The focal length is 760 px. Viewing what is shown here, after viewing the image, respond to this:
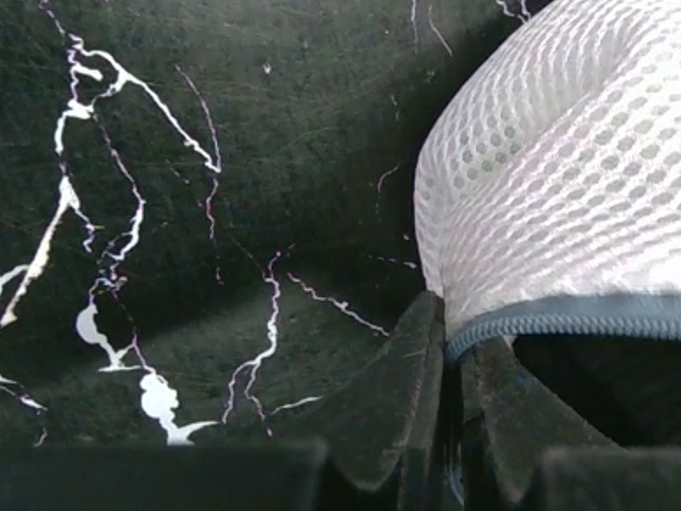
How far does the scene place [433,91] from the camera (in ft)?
0.634

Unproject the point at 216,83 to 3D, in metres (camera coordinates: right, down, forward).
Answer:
(-0.028, -0.039, 0.178)

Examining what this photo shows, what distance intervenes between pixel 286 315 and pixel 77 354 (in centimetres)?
5.0

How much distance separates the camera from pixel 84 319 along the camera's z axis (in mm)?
189

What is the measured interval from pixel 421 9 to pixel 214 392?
0.112 meters

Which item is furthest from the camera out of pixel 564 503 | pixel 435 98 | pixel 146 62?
pixel 435 98

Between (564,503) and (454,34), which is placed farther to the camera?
(454,34)

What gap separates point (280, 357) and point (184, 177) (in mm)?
56

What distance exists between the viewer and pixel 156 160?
18.1 centimetres

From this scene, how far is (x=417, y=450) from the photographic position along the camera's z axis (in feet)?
0.258

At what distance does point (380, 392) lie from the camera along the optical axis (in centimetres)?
9.6

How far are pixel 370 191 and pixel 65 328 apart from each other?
0.079m

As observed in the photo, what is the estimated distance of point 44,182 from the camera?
17.6 centimetres

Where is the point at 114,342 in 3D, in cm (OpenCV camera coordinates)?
(-5.3, 2.1, 19.3)

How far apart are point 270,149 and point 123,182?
34 mm

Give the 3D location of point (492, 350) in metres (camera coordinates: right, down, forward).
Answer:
(0.023, 0.014, 0.110)

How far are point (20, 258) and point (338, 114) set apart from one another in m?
0.079

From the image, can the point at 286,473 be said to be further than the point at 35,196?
No

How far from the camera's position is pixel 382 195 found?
20.0 cm

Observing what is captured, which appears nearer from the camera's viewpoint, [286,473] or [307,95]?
[286,473]

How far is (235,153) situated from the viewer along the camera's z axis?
0.607ft

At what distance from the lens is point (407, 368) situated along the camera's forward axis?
0.105 meters

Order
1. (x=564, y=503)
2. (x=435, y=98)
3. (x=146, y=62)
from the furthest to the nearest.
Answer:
1. (x=435, y=98)
2. (x=146, y=62)
3. (x=564, y=503)
